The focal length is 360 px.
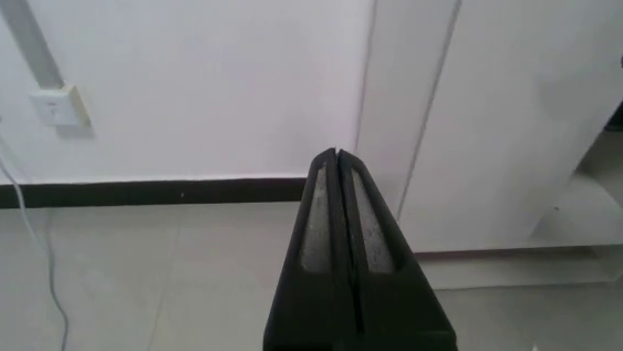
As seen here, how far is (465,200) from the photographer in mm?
477

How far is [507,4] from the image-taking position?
31.3 cm

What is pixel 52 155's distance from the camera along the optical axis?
608 mm

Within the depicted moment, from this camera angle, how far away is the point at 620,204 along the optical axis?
587 millimetres

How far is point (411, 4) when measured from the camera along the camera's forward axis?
38.5cm

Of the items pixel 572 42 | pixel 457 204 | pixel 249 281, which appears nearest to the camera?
pixel 572 42

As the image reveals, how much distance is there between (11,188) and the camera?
0.632 meters

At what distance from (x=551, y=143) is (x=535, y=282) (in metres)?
0.343

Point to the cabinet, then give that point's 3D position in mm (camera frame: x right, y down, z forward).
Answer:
(486, 106), at (184, -72, 379)

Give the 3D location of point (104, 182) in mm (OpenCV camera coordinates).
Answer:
(-377, 12, 650)

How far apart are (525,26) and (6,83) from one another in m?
0.682

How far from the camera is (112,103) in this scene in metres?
0.567

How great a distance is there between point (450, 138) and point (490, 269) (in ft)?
1.208

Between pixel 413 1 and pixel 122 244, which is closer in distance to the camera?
pixel 413 1

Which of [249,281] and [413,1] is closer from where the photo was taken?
[413,1]

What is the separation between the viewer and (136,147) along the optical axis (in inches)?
24.37

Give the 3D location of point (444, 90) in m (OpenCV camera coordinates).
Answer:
(0.132, -0.085, 0.358)

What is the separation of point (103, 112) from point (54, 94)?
0.224ft
